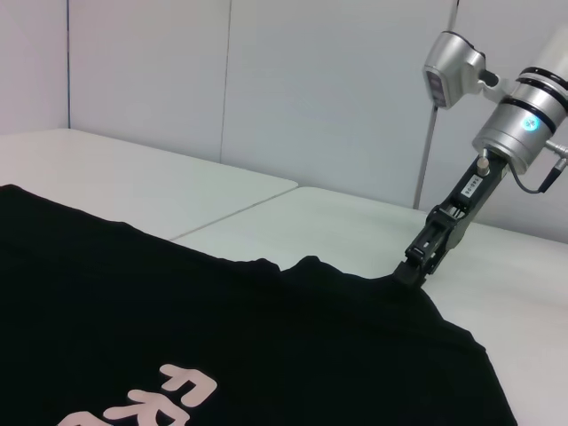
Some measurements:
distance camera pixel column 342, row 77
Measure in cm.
85.7 cm, roughly.
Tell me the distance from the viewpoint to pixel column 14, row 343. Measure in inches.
15.8 in, roughly.
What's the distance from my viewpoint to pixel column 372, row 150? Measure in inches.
That's 34.0 in.
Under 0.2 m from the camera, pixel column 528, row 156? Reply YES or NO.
NO.
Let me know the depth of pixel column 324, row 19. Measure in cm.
Its depth is about 84.9 cm.
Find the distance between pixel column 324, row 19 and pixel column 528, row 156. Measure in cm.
I get 46.5 cm.
